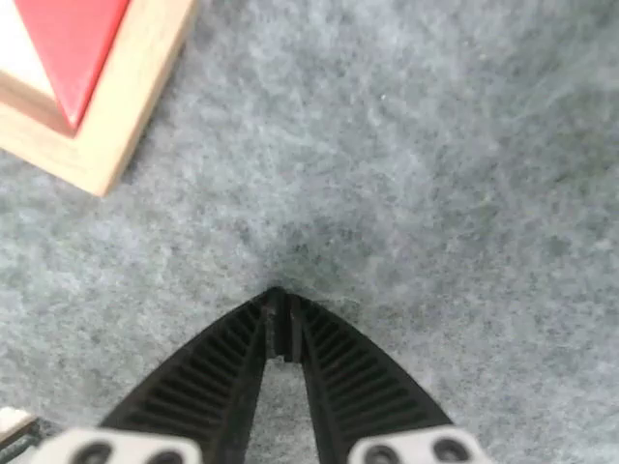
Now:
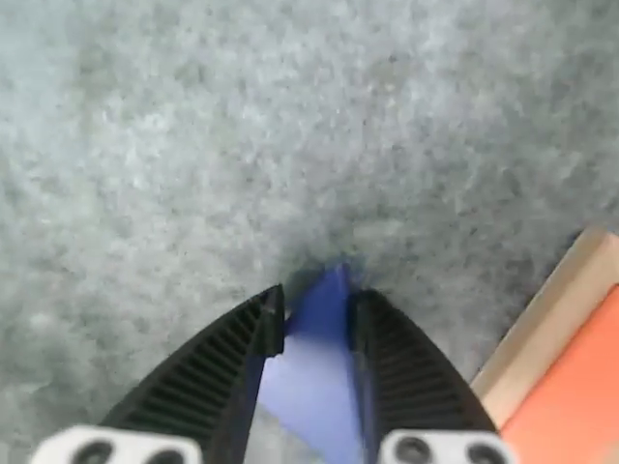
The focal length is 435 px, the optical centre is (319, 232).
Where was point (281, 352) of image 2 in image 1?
moved
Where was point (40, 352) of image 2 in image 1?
out of view
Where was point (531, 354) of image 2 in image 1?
out of view
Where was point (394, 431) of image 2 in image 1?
on the gripper
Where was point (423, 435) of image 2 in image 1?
on the gripper
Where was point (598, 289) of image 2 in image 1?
out of view
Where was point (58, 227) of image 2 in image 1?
out of view
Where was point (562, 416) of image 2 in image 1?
out of view
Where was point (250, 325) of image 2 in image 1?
on the gripper
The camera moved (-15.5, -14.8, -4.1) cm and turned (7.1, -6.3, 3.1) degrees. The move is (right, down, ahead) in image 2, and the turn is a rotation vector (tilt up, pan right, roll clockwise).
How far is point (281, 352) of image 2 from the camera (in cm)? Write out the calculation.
In image 1: it moved, so can't triangulate
Estimated depth ~ 11.5 cm
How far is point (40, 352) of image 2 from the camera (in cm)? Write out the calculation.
In image 1: out of view, so can't triangulate
Estimated depth ~ 13.1 cm
